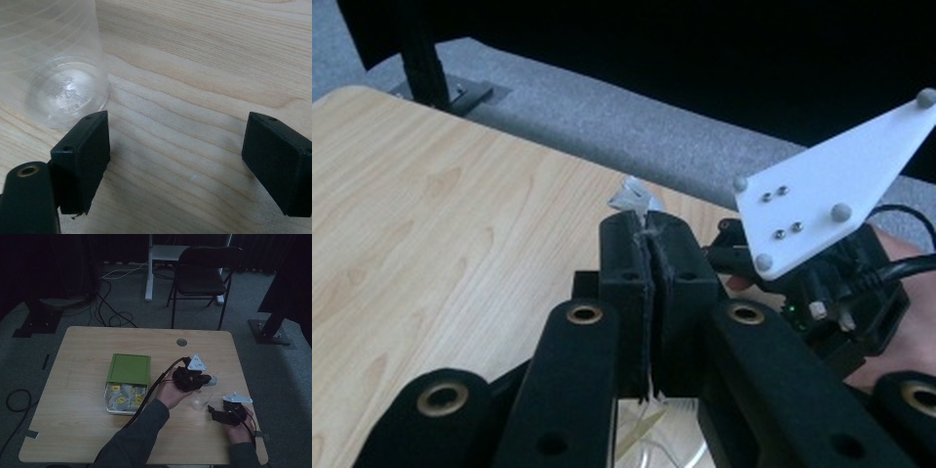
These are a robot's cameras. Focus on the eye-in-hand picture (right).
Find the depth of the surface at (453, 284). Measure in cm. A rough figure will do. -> 29 cm
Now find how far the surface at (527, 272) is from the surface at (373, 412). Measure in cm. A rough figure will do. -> 13 cm
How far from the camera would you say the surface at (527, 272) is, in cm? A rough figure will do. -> 30 cm
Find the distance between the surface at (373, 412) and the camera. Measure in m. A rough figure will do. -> 0.23 m
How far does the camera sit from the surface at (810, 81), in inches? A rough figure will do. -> 38 in
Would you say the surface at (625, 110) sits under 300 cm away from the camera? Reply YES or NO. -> YES
